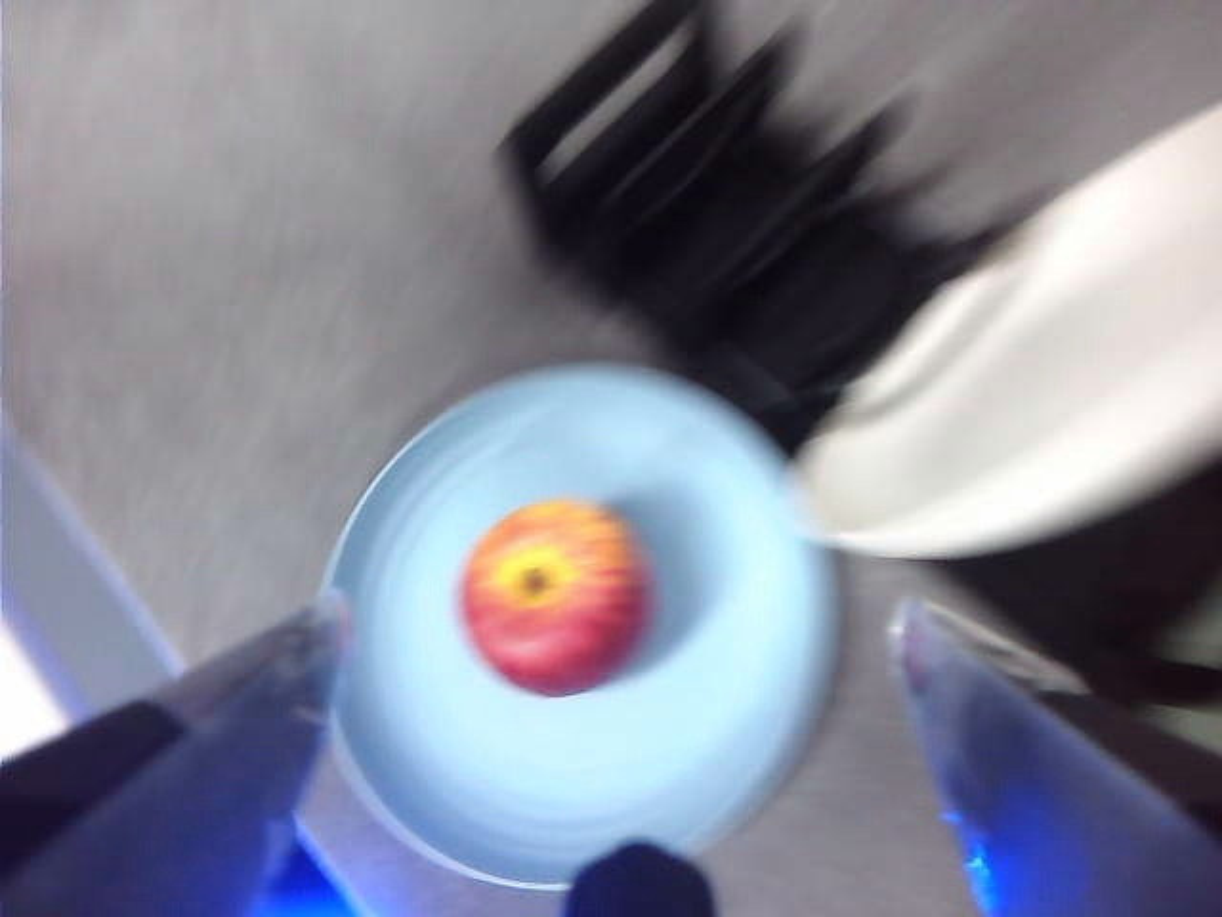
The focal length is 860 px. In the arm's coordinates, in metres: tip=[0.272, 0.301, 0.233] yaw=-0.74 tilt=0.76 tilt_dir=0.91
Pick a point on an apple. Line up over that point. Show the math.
Apple: pixel (554, 593)
Spot straight below the gripper: (664, 735)
Gap right in the image ≈ -0.035 m
Gap up in the image ≈ 0.040 m
Image right, in the arm's axes = (cos(yaw), sin(yaw)) = (cos(-0.74), sin(-0.74)) = (0.738, -0.674)
Image up, in the arm's axes = (-sin(yaw), cos(yaw)) = (0.674, 0.738)
Move = gap right × image right + gap up × image up = -0.035 × (0.738, -0.674) + 0.040 × (0.674, 0.738) = (0.001, 0.053) m
New position = tip + move = (0.272, 0.301) + (0.001, 0.053) = (0.273, 0.354) m
Distance to move = √(0.001² + 0.053²) = 0.053 m
Already lined up (within 0.02 m)? 0.053 ≥ 0.02, so no
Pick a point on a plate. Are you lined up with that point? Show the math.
Plate: pixel (743, 671)
Spot straight below the gripper: (664, 735)
Gap right in the image ≈ 0.031 m
Gap up in the image ≈ 0.023 m
Image right, in the arm's axes = (cos(yaw), sin(yaw)) = (cos(-0.74), sin(-0.74)) = (0.738, -0.674)
Image up, in the arm's axes = (-sin(yaw), cos(yaw)) = (0.674, 0.738)
Move = gap right × image right + gap up × image up = 0.031 × (0.738, -0.674) + 0.023 × (0.674, 0.738) = (0.038, -0.004) m
New position = tip + move = (0.272, 0.301) + (0.038, -0.004) = (0.310, 0.297) m
Distance to move = √(0.038² + (-0.004)²) = 0.038 m
Lined up (within 0.02 m)? 0.038 ≥ 0.02, so no
